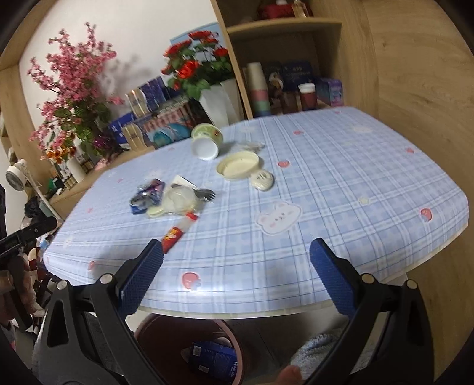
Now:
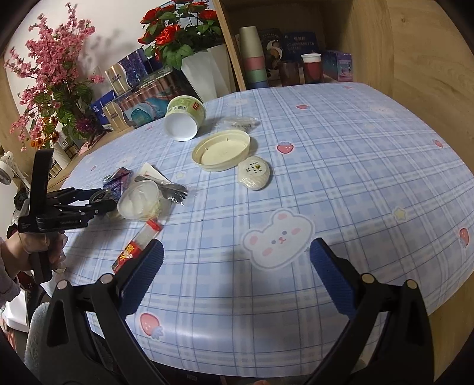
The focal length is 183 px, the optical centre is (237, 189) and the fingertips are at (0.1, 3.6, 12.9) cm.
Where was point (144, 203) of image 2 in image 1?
[183, 202]
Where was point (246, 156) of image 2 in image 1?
[256, 169]
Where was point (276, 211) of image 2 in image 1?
[277, 202]
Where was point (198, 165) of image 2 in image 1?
[221, 177]
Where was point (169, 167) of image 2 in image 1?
[197, 178]
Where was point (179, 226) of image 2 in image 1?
[211, 215]
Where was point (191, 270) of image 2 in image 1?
[222, 240]
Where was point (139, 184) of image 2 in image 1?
[176, 189]
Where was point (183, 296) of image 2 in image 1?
[217, 256]
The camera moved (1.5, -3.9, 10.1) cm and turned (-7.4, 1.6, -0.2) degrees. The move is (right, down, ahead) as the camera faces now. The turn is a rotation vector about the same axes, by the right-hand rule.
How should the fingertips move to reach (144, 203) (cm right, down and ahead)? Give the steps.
In image 1: (183, 202)
Lens distortion: too large to triangulate
Depth: about 21.8 cm
Right of the camera: about -12.2 cm
Down from the camera: about 1.8 cm
From the fingertips = (right, down, depth) - fingertips = (-12.2, 1.8, 21.8) - (0.1, 3.6, 12.9) = (-12.3, -1.8, 8.9) cm
If I closed now, would that point be between the fingertips? no
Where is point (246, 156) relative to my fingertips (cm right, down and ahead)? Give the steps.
In image 1: (256, 169)
Lens distortion: too large to triangulate
Depth: about 25.6 cm
Right of the camera = (x - centre x) * depth / focal length = (246 - 237) * 25.6 / 183 = 1.3 cm
Down from the camera = (y - centre y) * depth / focal length = (156 - 189) * 25.6 / 183 = -4.6 cm
From the fingertips = (right, down, depth) - fingertips = (1.3, -4.6, 25.6) - (0.1, 3.6, 12.9) = (1.2, -8.2, 12.7) cm
If I closed now, would that point be between the fingertips? no
